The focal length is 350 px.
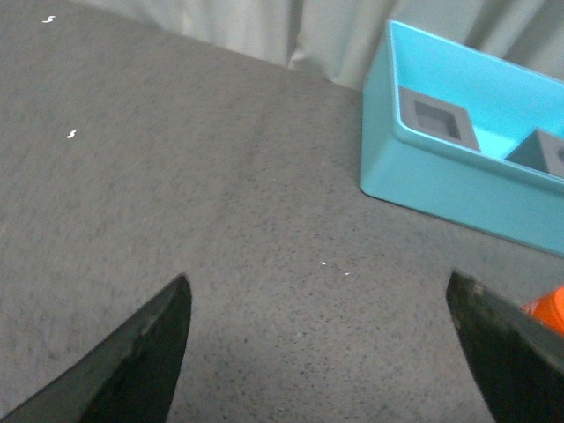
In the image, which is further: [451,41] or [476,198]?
[451,41]

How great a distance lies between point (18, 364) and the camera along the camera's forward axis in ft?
0.741

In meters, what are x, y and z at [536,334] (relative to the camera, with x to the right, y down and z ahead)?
(0.053, 0.024, 0.072)

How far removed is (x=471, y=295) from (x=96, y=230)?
288 millimetres

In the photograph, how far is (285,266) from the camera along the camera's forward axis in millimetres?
318

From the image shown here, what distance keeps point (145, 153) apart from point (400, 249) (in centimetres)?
27.9

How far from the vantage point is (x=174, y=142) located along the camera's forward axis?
0.377 meters

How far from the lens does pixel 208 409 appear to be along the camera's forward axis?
237 mm

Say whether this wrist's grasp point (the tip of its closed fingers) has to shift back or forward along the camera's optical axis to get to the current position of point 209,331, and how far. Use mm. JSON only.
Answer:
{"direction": "forward", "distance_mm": 165}

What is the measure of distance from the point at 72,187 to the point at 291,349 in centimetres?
23.7

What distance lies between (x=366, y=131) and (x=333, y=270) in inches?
7.80

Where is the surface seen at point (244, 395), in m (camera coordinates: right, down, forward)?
(-0.026, 0.126, 0.247)

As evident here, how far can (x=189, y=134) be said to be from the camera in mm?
390

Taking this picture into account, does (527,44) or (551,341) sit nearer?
(551,341)

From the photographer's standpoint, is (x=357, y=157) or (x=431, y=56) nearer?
(x=357, y=157)

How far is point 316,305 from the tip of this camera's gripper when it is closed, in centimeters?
21.0

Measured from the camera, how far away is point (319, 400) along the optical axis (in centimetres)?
25.8

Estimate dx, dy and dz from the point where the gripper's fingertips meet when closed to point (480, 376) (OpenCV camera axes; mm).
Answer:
(39, 21, -15)

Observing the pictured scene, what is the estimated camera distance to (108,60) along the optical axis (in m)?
0.434

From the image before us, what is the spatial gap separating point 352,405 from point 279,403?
2.21 inches

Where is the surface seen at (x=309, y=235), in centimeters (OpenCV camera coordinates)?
(2.8, 1.8, 34.5)

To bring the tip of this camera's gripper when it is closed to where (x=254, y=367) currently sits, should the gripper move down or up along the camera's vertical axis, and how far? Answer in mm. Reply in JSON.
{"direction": "down", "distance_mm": 93}

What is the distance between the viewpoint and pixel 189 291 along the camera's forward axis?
0.323 feet

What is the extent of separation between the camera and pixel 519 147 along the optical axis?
1.463 feet

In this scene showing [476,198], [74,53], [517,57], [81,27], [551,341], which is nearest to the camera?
[551,341]

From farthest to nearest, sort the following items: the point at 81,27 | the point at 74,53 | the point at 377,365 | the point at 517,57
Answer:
the point at 517,57
the point at 81,27
the point at 74,53
the point at 377,365

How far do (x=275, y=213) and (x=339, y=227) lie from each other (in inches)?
2.67
